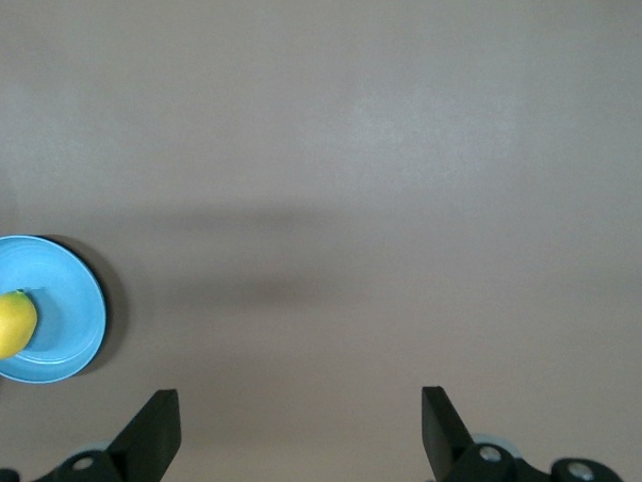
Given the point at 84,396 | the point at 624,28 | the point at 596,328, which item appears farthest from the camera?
the point at 84,396

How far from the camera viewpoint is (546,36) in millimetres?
466

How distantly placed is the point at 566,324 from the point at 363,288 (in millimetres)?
266

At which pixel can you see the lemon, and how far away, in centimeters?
(7, 324), 49.3 centimeters

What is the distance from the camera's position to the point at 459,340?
1.737 feet

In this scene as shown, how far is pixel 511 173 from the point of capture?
0.492 meters

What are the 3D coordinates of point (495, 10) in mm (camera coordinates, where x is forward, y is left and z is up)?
(464, -200, 264)

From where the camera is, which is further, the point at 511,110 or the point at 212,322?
the point at 212,322

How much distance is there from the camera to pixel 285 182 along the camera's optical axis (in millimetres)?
508

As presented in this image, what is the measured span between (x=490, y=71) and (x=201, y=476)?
65.2 centimetres

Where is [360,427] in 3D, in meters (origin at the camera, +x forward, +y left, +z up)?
(0.556, -0.054, -0.253)

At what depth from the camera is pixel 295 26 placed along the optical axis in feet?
1.571

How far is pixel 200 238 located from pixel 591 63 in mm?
511

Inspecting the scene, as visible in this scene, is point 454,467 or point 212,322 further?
point 212,322

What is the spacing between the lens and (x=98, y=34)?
1.612 feet

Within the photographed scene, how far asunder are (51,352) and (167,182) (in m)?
0.277

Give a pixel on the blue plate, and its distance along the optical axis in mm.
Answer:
(69, 305), 537 mm

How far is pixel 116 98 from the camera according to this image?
0.502m

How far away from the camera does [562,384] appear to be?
1.746ft
